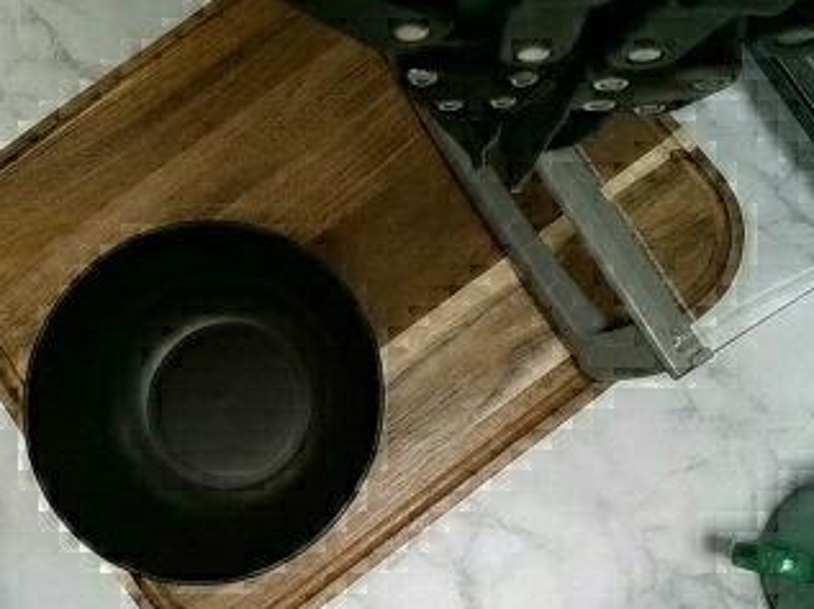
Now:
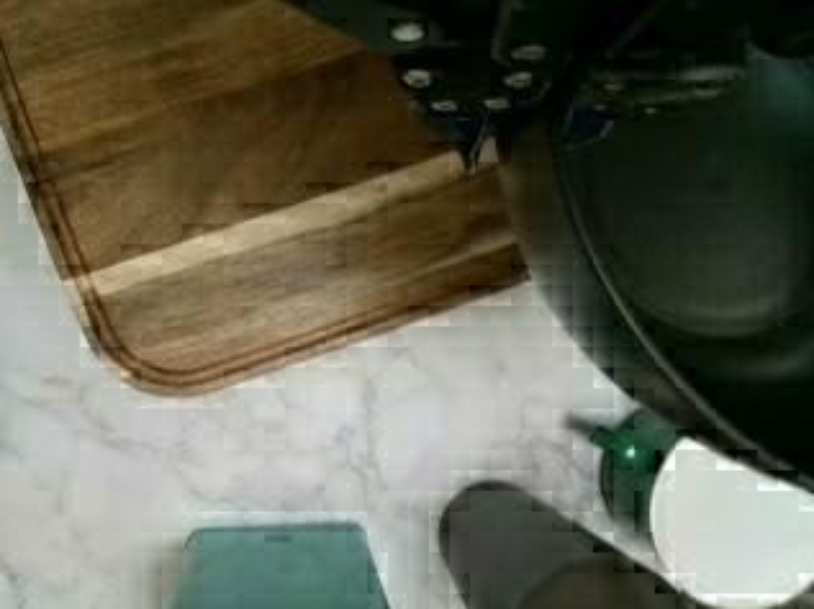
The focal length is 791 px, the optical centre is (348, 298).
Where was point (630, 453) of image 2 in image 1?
[788, 567]
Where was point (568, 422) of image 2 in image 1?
[704, 544]
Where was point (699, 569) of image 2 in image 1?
out of view
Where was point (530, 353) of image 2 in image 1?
[629, 477]
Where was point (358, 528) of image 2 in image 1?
out of view
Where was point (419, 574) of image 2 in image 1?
out of view
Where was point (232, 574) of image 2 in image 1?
out of view
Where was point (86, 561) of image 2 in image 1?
out of view
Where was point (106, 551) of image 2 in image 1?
out of view
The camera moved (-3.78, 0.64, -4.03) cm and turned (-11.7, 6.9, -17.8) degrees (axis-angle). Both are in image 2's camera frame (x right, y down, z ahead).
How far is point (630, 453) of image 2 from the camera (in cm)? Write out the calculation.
In image 1: (788, 567)
Lens distortion: small
Without the rotation = (788, 567) rotated by (11.7, -6.9, 17.8) degrees = (584, 483)
Shift in x = 584 − 630 = -46 px
Pixels from centre = 584 − 348 = 236 px
Depth = (focal length × move right − pixels from centre × move ahead) / shift = (791 × (-3.78) − 236 × (-4.03)) / (-46) = (-2989.98 − (-951.08)) / (-46) = -2038.9 / (-46) = 44.3 cm
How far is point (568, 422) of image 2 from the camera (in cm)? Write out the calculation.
In image 1: (704, 544)
Lens distortion: small
Without the rotation = (704, 544) rotated by (11.7, -6.9, 17.8) degrees = (522, 445)
Shift in x = 522 − 568 = -46 px
Pixels from centre = 522 − 348 = 174 px
Depth = (focal length × move right − pixels from centre × move ahead) / shift = (791 × (-3.78) − 174 × (-4.03)) / (-46) = (-2989.98 − (-701.22)) / (-46) = -2288.76 / (-46) = 49.8 cm
